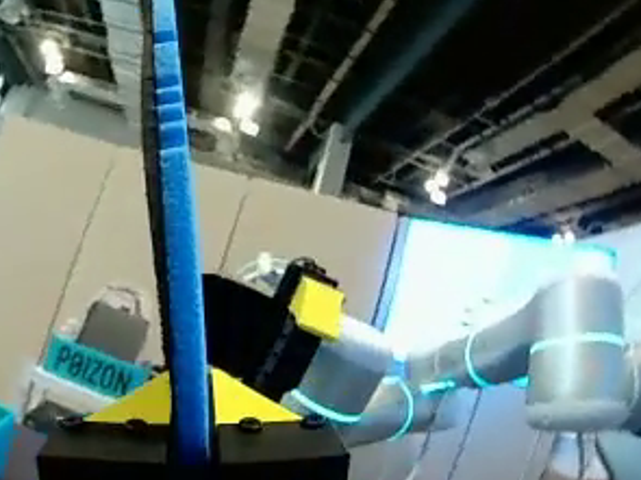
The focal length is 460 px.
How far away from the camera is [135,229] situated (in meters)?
2.315

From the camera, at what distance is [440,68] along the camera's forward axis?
6.809 m

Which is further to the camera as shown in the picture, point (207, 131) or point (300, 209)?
point (207, 131)

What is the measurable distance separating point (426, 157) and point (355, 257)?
7139 mm

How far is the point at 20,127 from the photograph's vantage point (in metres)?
2.274

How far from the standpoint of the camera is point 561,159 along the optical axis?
307.73 inches

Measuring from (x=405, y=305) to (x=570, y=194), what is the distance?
7.377 metres

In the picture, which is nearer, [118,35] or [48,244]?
[48,244]

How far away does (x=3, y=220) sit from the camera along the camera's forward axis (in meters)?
2.183

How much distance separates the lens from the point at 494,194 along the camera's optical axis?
29.831ft

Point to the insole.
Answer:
[172,320]

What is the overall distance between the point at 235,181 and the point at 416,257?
998mm

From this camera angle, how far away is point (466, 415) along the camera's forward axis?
7.828ft

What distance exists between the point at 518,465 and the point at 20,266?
3.221 metres

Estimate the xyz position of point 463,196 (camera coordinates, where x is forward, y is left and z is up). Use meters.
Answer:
(9.484, -3.100, 0.851)

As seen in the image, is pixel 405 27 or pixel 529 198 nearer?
pixel 405 27

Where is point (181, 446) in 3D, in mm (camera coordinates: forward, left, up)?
(85, 26, -43)

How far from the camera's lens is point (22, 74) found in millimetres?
8075
